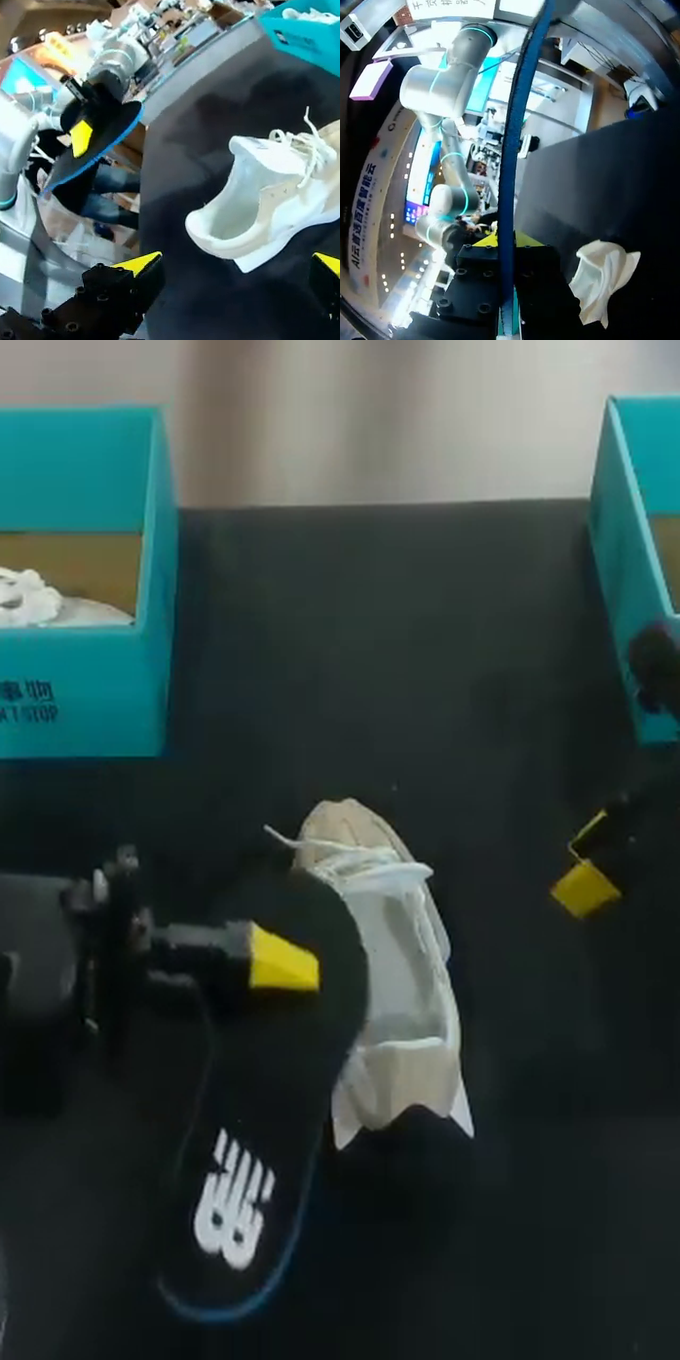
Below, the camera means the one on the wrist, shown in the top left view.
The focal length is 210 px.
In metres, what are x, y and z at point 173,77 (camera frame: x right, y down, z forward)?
(-0.009, -0.610, 1.278)

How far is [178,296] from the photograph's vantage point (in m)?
0.342

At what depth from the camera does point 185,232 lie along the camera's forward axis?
0.416m

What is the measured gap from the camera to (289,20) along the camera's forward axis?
0.331m

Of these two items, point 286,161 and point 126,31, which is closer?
point 286,161

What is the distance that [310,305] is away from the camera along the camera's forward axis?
0.557 ft

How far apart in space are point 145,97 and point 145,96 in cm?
1.8

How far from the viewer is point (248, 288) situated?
250mm

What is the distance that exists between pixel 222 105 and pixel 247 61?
0.814 feet

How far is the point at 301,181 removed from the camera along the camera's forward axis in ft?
0.591

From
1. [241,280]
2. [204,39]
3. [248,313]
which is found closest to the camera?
[248,313]

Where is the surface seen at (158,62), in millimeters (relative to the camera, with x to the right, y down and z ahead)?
(-195, -1102, 1952)

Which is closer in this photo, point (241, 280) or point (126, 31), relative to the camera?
point (241, 280)

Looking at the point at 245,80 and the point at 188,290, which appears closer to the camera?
the point at 188,290

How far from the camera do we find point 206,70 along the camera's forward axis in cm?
124.6

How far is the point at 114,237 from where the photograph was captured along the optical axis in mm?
2286

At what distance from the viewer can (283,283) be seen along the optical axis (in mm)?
214

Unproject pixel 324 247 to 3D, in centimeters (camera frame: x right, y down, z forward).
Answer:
(19.3, 10.3, 19.5)

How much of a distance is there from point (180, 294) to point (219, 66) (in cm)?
84.8

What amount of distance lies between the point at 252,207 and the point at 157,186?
38.2 centimetres

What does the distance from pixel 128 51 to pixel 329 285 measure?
0.507 m

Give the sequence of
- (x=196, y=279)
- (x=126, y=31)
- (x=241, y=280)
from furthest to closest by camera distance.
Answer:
(x=126, y=31) → (x=196, y=279) → (x=241, y=280)

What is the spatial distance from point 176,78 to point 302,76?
3.294 ft
